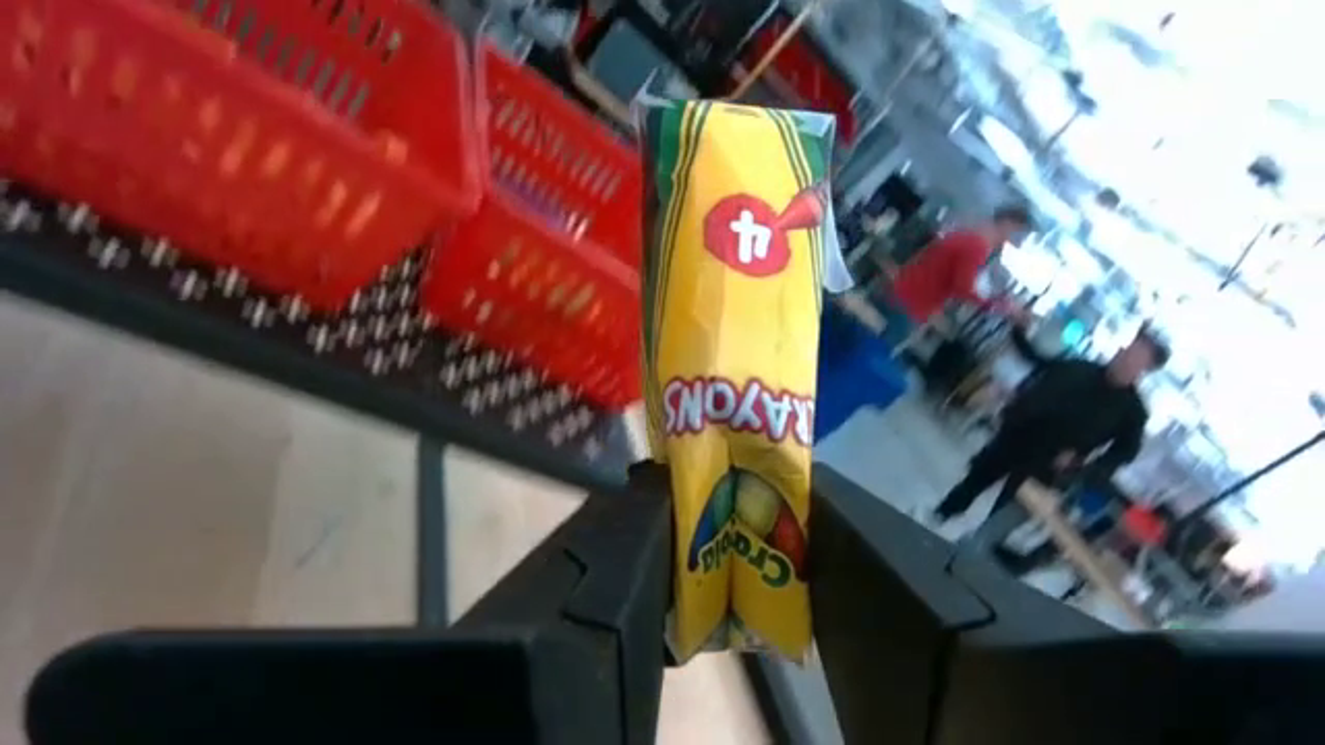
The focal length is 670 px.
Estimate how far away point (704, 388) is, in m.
0.09
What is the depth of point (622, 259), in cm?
33.0
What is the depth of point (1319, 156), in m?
3.24
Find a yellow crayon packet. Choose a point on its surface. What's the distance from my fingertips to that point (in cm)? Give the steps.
Where the fingertips would meet: at (730, 489), depth ~ 10.9 cm
Yellow crayon packet: at (735, 311), depth ~ 9.2 cm
Ahead = object depth - fingertip depth = 9.2 - 10.9 = -1.7 cm
Right of the fingertips ~ -0.1 cm
Down from the fingertips ~ -2.7 cm
Straight-line distance = sqrt(ahead**2 + right**2 + down**2) = sqrt((-1.7)**2 + (-0.1)**2 + (-2.7)**2) = 3.2 cm
